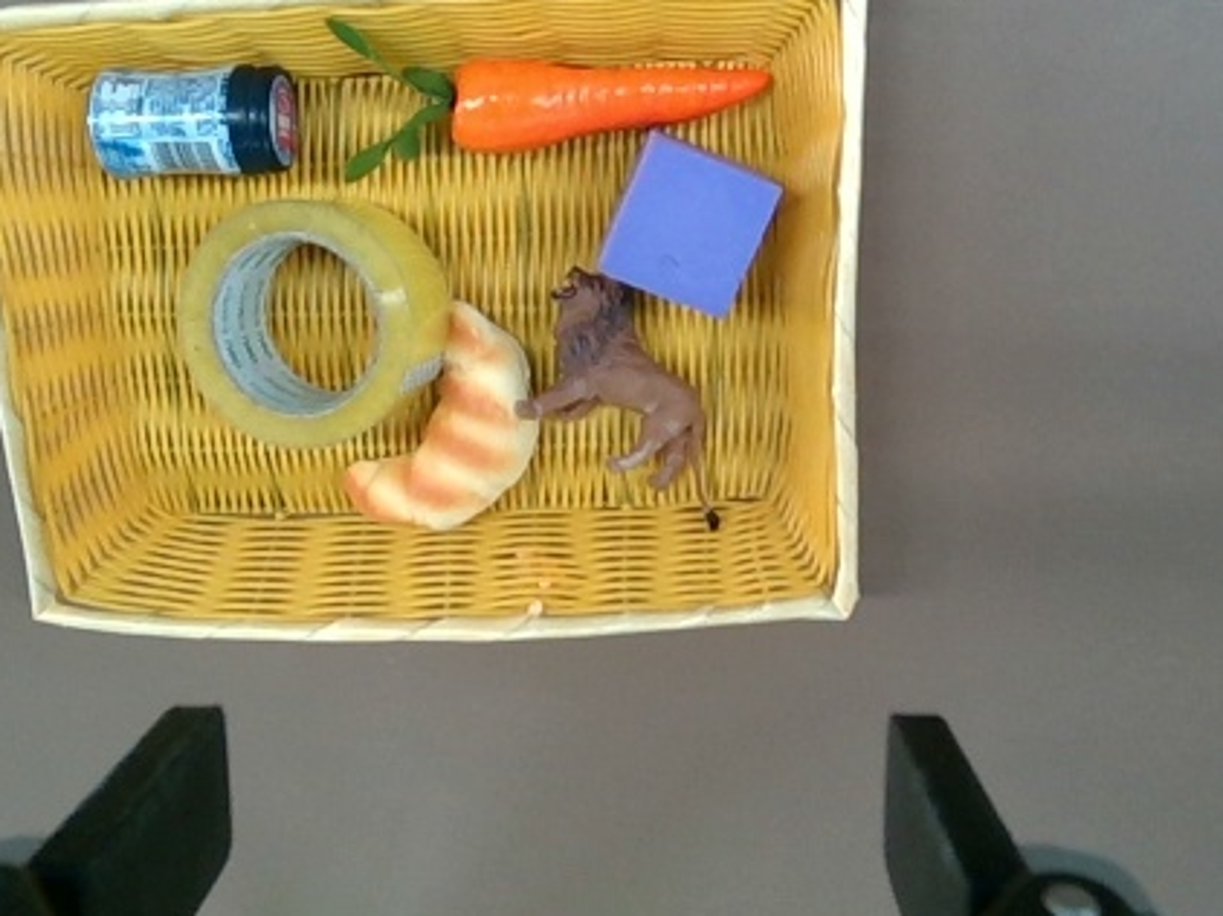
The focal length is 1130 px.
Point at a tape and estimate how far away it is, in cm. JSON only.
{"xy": [259, 392], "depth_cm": 50.8}
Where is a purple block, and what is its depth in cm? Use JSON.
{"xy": [696, 210], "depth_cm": 47.2}
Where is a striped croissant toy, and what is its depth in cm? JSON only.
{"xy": [476, 444], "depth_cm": 52.7}
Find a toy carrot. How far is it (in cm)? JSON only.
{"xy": [508, 108], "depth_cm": 48.9}
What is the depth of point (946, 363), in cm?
54.7
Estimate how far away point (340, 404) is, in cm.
49.4
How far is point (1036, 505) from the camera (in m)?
0.562
